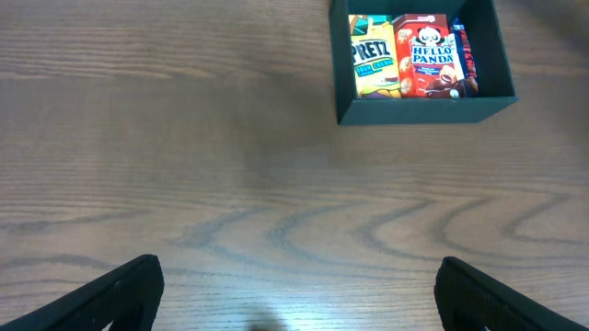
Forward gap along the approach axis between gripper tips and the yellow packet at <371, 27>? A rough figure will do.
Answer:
Approximately 15 in
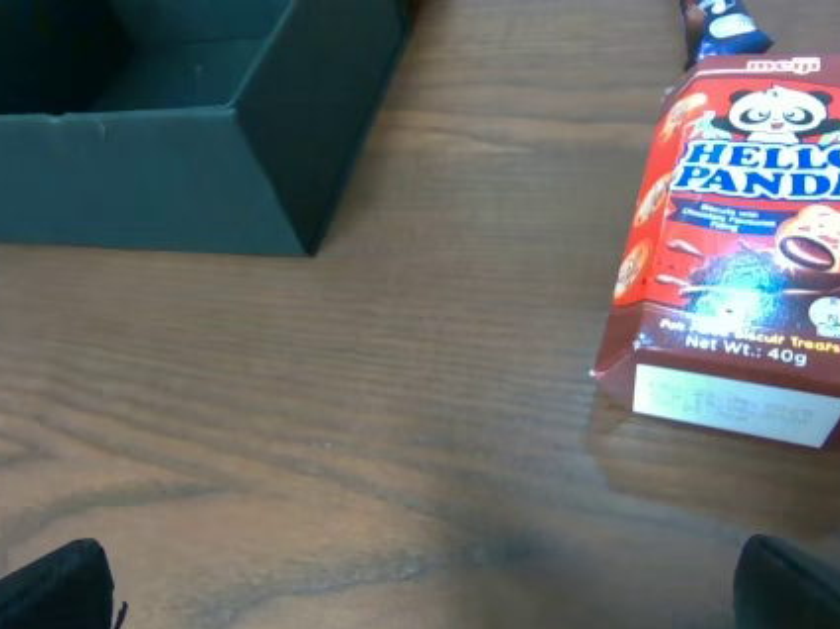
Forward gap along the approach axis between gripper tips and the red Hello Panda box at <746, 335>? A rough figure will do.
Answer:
Approximately 4 in
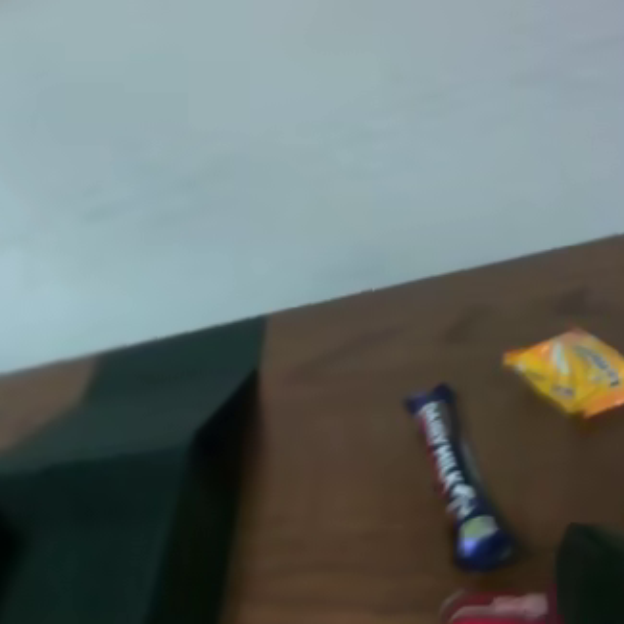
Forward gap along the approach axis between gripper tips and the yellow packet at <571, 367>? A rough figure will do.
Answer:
Approximately 12 in
